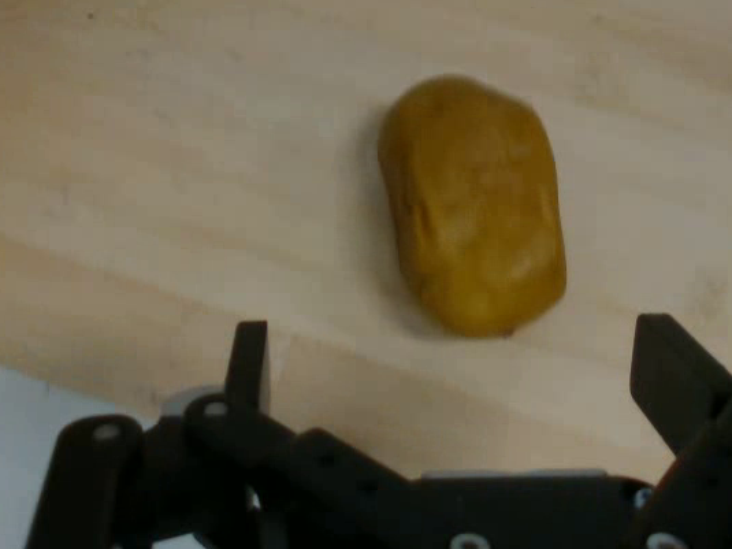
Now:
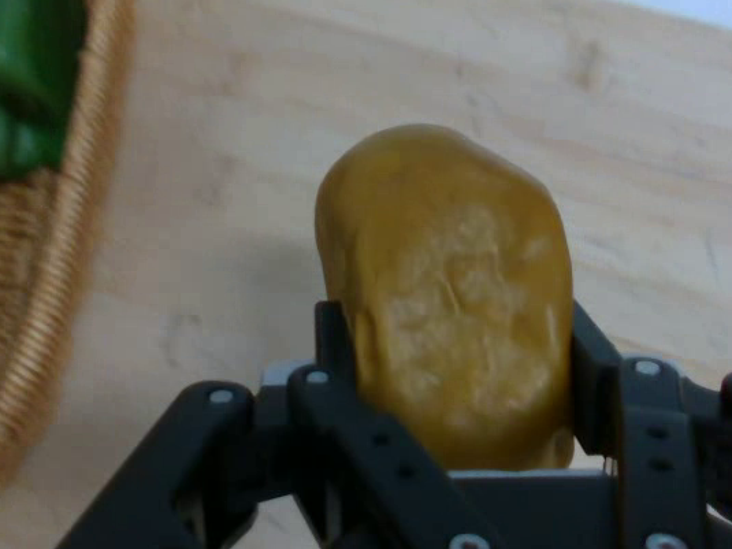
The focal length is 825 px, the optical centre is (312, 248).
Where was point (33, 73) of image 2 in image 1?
out of view
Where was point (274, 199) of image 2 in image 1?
out of view
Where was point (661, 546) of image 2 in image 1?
on the gripper
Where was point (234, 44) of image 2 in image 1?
out of view
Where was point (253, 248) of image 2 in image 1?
out of view
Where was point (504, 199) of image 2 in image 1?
moved
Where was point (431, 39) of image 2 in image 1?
out of view
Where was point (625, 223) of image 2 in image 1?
out of view
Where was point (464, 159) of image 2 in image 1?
moved
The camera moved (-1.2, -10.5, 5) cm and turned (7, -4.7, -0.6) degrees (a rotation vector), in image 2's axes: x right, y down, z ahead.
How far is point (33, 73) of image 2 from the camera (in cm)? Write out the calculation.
Same point in image 1: out of view, so can't triangulate
Depth ~ 28.6 cm
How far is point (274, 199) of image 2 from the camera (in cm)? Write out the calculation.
Same point in image 1: out of view, so can't triangulate
Depth ~ 32.9 cm
